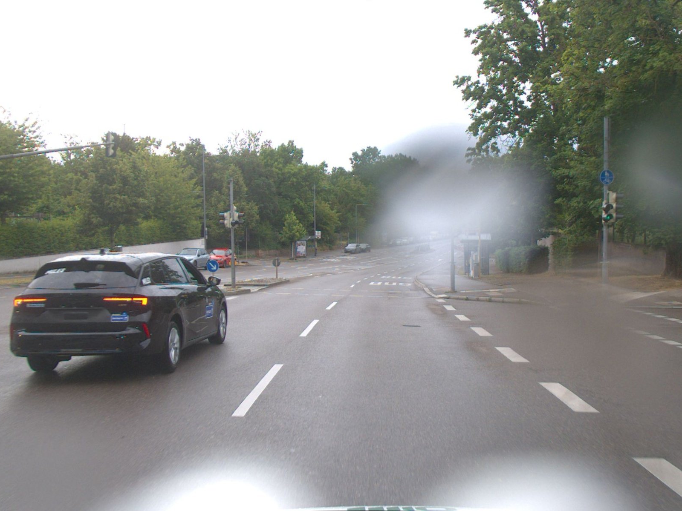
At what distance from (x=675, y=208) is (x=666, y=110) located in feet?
10.4

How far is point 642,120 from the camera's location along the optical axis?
23732 mm

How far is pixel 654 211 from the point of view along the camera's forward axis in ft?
75.0

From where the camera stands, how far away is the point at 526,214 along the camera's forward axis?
42952 millimetres

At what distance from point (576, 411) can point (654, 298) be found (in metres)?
15.0

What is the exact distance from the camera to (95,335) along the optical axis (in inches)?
270

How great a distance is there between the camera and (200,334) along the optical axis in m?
10.0

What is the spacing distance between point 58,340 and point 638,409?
5751 millimetres

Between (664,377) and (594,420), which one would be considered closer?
(594,420)

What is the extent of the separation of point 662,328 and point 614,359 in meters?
4.43

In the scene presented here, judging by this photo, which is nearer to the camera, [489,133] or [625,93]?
[625,93]

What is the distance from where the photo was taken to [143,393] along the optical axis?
7529mm

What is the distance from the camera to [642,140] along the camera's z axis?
24072 millimetres

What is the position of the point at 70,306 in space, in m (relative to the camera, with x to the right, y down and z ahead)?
(-2.63, 0.47, 6.79)

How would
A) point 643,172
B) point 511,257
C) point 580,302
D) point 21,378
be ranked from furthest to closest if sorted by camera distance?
point 511,257 → point 643,172 → point 580,302 → point 21,378

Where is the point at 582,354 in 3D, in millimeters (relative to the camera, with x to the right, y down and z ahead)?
(3722, 1463, 10498)

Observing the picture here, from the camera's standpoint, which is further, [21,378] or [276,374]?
[276,374]

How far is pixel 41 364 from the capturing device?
266 inches

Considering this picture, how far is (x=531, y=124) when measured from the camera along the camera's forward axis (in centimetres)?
3693

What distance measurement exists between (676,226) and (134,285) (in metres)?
20.3

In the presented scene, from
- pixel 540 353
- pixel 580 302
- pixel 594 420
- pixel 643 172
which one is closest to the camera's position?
pixel 594 420

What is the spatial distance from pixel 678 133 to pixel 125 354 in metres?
23.0

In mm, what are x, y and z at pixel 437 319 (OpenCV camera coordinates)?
(2252, 1417, 15994)
